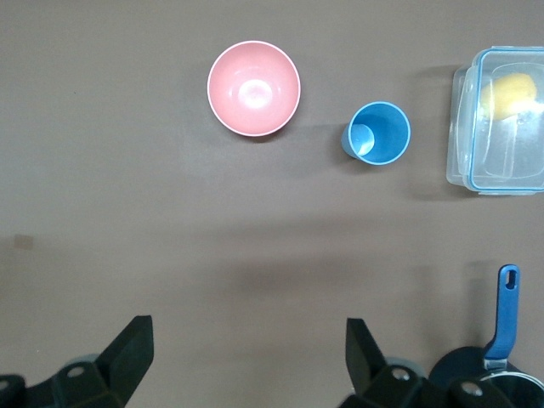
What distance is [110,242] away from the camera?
0.55m

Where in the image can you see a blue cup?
(378, 133)

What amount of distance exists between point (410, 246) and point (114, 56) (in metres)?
0.58

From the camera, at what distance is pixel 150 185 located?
1.777 ft

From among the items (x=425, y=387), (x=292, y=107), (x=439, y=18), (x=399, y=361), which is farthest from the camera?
(x=399, y=361)

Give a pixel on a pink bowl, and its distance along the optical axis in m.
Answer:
(253, 87), 0.515 m

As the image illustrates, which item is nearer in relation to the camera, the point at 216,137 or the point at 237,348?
the point at 216,137

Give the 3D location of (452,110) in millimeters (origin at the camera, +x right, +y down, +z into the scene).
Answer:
(291, -154, 532)

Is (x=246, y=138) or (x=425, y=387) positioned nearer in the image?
(x=425, y=387)

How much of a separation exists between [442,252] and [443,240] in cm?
2.1

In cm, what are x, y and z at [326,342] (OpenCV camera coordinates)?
(9.3, 24.2, 57.7)

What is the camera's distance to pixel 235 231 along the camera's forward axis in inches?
21.74

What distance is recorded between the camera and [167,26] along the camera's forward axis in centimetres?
51.6

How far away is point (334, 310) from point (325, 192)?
20.7 centimetres

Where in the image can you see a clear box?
(501, 119)

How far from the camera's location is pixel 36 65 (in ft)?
1.70

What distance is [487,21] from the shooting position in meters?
0.53

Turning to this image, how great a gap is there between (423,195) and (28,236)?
2.192 feet

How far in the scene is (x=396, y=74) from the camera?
0.53m

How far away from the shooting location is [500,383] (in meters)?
0.51
